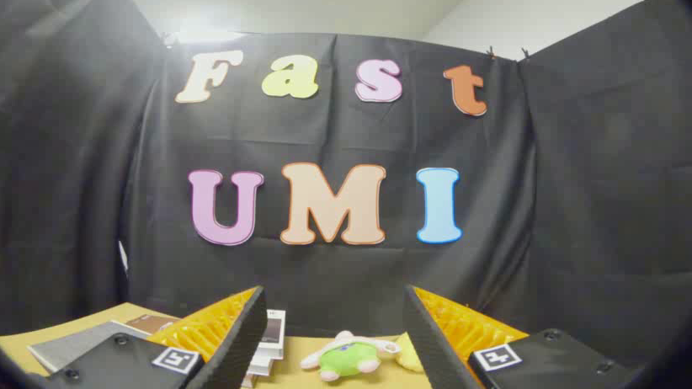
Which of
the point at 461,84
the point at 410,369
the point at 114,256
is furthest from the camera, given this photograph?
the point at 461,84

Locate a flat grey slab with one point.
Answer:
(74, 347)

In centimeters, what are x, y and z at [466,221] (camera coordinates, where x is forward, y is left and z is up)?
(96.6, -45.3, -12.1)

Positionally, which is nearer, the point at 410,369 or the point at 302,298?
the point at 410,369

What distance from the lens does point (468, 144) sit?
40.39 inches

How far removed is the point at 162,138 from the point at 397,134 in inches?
39.93

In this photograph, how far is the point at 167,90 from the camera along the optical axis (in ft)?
3.416

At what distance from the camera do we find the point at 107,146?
0.789 m

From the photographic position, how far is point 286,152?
1.019 m

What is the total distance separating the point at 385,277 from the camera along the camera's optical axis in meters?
0.944

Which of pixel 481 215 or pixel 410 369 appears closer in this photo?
pixel 410 369

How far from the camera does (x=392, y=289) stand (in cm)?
93.6

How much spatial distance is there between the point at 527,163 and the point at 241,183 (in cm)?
116.6

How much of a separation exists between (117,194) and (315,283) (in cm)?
91.6

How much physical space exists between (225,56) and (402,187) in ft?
3.542

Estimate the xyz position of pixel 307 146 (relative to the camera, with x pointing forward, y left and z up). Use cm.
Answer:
(102.3, 14.5, 21.0)

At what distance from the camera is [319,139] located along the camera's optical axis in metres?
1.024

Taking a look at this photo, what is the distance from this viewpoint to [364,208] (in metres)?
0.986
